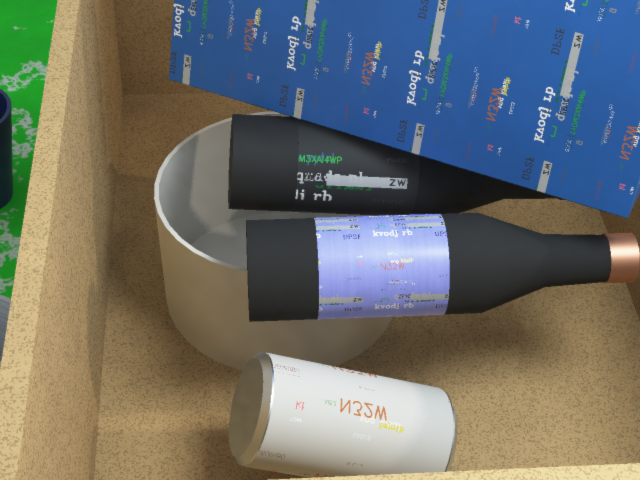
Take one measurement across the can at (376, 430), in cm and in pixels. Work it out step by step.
True span ≈ 13.2 cm
Opposite edges: (232, 405), (455, 444)
Span in the image = √((455 - 232)² + (444 - 405)²) = 226 px
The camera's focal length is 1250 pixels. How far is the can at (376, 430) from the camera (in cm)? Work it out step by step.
Distance from the camera = focal length · true span / span in the image = 1250 · 13.2 / 226 = 73.0 cm
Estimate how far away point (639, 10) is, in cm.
65.6
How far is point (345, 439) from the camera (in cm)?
70.2
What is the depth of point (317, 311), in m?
0.72
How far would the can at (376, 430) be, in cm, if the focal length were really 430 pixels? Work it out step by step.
Distance from the camera = focal length · true span / span in the image = 430 · 13.2 / 226 = 25.1 cm
